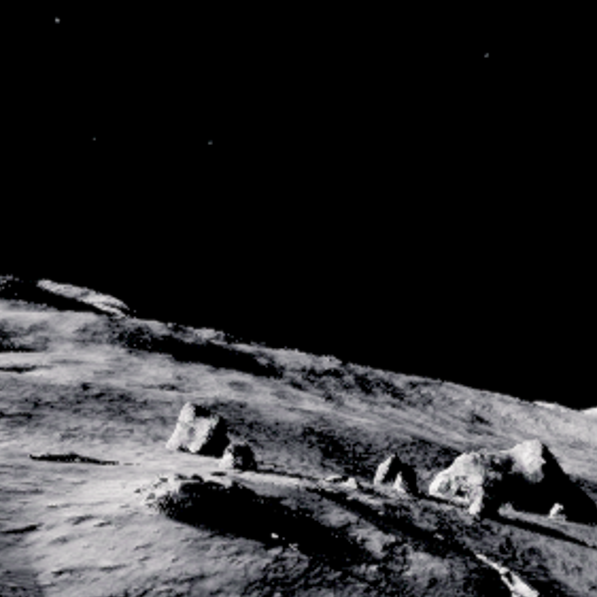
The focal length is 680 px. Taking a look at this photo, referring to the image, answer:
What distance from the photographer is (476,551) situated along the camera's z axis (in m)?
29.9

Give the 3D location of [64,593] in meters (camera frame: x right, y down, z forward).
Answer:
(-5.13, 6.49, 13.58)

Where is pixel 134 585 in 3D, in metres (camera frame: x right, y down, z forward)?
(-3.84, 6.77, 14.73)

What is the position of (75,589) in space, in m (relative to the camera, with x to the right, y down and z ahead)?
(-5.00, 6.53, 13.89)

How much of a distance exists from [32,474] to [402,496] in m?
25.3

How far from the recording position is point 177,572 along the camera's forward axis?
1598cm

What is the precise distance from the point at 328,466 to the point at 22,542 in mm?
63949

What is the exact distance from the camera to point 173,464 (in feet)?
150

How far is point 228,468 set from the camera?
4736 centimetres

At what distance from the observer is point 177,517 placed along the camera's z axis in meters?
20.3

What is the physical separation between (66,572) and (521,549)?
26.5 m

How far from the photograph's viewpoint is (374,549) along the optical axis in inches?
881

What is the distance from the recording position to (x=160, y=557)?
16702mm

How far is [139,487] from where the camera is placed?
73.2 feet

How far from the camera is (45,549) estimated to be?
51.8 ft

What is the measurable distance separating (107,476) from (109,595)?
44.6ft

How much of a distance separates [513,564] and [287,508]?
11.8 meters
